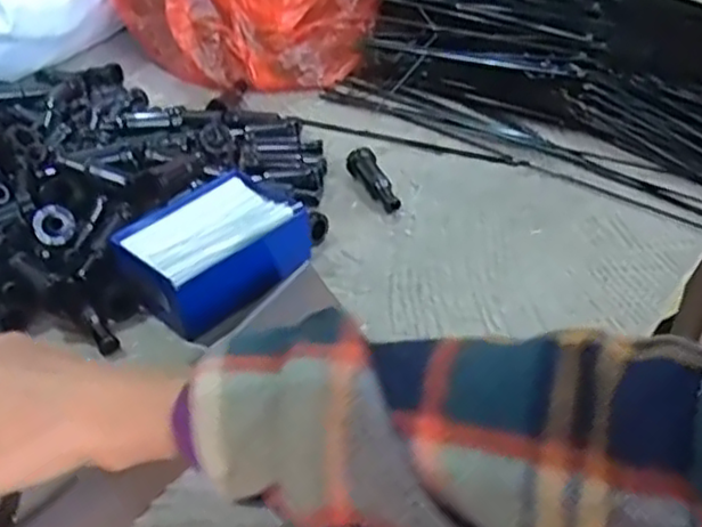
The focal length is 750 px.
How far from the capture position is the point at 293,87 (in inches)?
29.20

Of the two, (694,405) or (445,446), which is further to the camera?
(445,446)

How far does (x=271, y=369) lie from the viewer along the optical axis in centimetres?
30.0

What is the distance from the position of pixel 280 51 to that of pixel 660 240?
1.317 ft

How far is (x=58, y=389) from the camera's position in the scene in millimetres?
308

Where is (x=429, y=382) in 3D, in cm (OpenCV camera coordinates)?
(3.1, 4.7, 29.4)

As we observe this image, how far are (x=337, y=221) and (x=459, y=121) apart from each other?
0.617 ft

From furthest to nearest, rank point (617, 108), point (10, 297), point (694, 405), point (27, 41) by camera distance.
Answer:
point (27, 41), point (617, 108), point (10, 297), point (694, 405)

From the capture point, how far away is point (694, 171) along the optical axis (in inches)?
23.23

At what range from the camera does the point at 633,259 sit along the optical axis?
52.4 centimetres

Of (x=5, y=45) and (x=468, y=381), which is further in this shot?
(x=5, y=45)

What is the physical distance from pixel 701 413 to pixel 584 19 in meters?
0.56

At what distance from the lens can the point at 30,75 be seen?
2.484 ft

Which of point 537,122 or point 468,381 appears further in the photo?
point 537,122

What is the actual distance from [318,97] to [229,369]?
0.48 m

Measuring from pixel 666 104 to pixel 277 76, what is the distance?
0.36 meters

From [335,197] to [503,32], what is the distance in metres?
0.28

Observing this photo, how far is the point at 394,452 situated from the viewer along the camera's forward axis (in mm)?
282

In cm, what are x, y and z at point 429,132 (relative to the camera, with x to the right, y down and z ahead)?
(7.0, -11.8, 67.7)

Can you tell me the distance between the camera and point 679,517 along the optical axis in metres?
0.25

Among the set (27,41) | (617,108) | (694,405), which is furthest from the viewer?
(27,41)

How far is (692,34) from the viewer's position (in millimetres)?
697

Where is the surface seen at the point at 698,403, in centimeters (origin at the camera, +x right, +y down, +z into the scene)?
(11.7, 4.7, 25.3)
